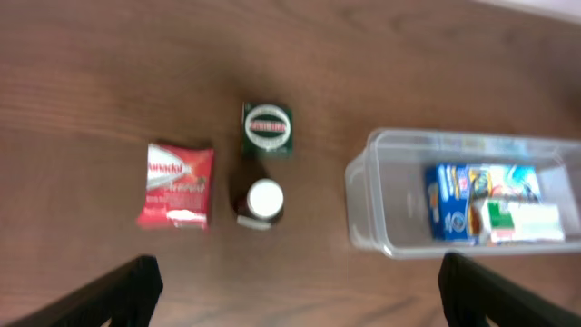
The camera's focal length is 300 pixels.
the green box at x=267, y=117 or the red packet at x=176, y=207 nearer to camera the red packet
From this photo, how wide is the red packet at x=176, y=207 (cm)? 6.5cm
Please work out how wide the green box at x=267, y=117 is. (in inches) 2.4in
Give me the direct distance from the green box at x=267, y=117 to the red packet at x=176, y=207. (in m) 0.151m
